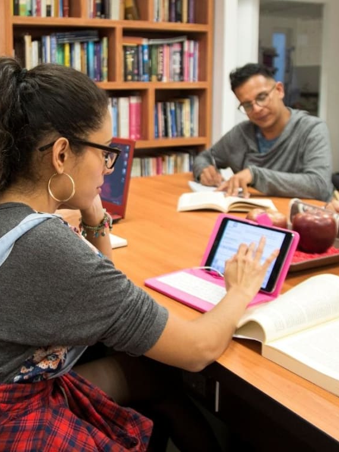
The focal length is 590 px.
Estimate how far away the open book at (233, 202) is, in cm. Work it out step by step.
Edge pixels: (177, 201), (273, 202)
Real size ≈ 37.3 cm
Size in pixels = √((273 - 177)² + (202 - 201)²) = 96 px
Distance = focal length × real size / size in pixels = 590 × 37.3 / 96 = 229.2 cm
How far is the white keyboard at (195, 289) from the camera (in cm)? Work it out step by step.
Edge pixels: (160, 276), (220, 300)
Real size ≈ 16.0 cm
Size in pixels = √((220 - 160)² + (300 - 276)²) = 65 px
Distance = focal length × real size / size in pixels = 590 × 16.0 / 65 = 145.2 cm
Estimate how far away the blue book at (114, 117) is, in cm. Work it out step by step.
Edge pixels: (113, 97), (116, 137)
Real size ≈ 26.8 cm
Size in pixels = √((116 - 113)² + (137 - 97)²) = 40 px
Distance = focal length × real size / size in pixels = 590 × 26.8 / 40 = 395.3 cm
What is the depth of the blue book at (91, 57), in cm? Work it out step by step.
Edge pixels: (91, 41), (91, 78)
Real size ≈ 23.8 cm
Size in pixels = 78 - 41 = 37 px
Distance = focal length × real size / size in pixels = 590 × 23.8 / 37 = 379.5 cm
